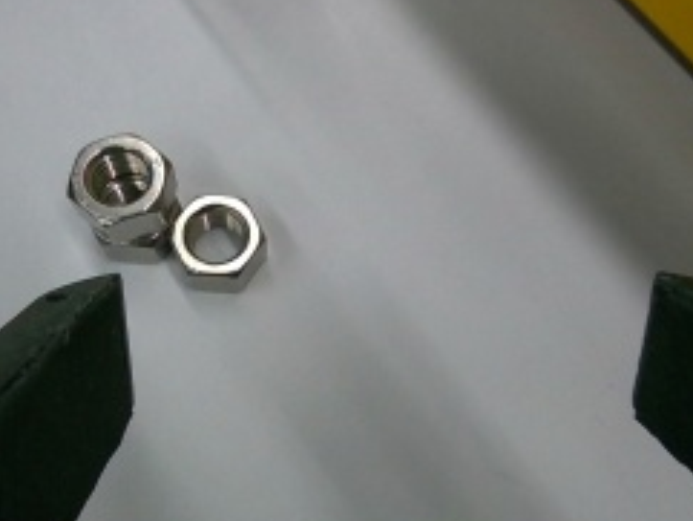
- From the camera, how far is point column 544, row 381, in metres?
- 0.155 metres
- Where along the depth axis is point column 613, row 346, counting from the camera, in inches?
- 6.3 inches
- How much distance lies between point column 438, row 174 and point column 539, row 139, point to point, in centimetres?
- 3.2 centimetres
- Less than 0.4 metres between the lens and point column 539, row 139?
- yes
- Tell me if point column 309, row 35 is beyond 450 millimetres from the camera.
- no
